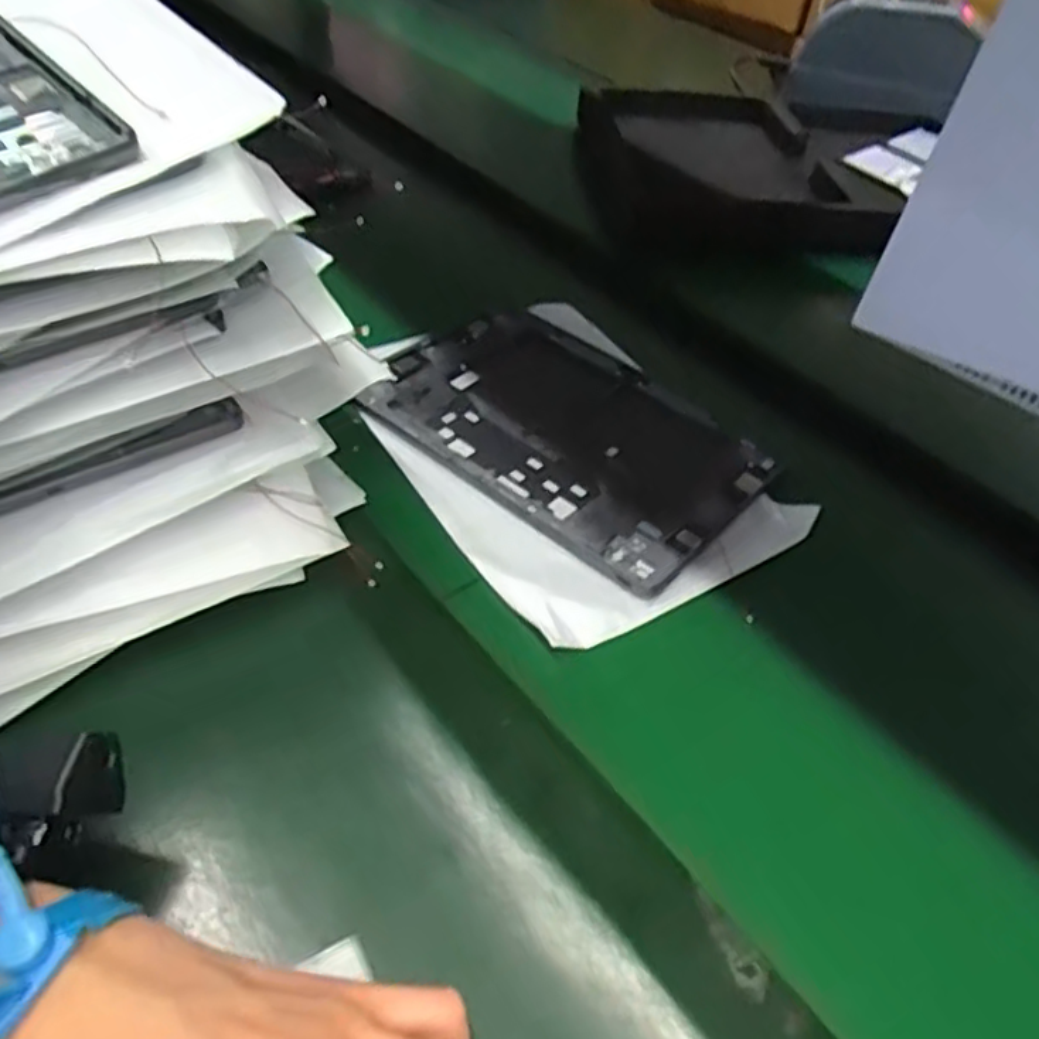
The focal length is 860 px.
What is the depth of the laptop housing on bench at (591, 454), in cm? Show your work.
Edge pixels: (422, 340), (719, 536)
Real size ≈ 23.1 cm
Size in pixels = √((719 − 422)² + (536 − 340)²) = 356 px
Depth = focal length × real size ÷ size in pixels = 860 × 23.1 ÷ 356 = 55.8 cm
